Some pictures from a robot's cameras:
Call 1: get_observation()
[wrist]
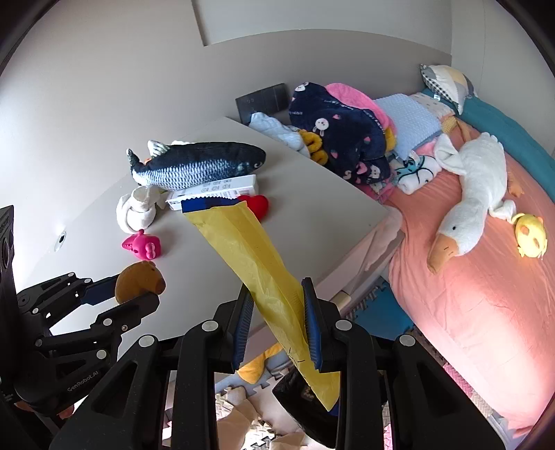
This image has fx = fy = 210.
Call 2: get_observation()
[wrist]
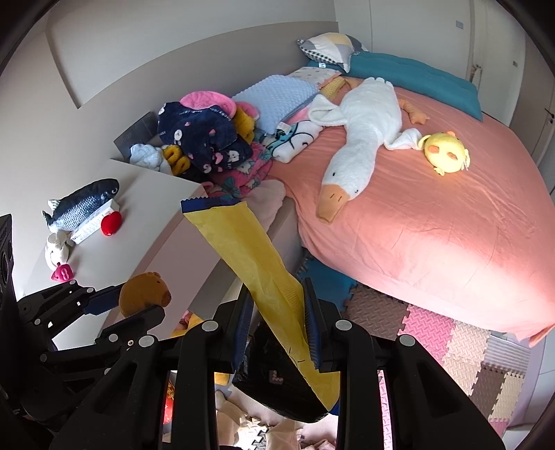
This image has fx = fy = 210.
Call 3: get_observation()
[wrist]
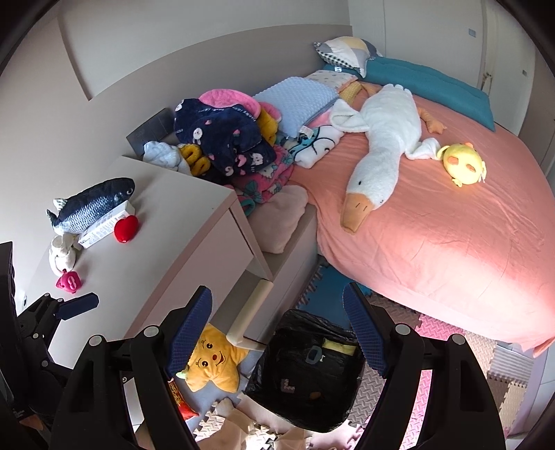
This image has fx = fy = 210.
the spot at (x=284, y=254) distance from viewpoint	60.0 cm
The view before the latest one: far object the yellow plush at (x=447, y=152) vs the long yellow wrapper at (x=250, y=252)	The yellow plush
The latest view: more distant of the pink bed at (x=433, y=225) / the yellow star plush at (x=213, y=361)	The yellow star plush
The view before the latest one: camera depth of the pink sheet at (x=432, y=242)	51.4 cm
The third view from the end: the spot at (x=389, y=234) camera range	55.3 cm
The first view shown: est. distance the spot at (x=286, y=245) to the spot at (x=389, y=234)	43.3 cm
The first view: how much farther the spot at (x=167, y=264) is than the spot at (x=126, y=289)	12.9 cm
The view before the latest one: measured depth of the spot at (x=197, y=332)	7.3 cm
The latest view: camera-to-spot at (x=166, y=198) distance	31.4 cm
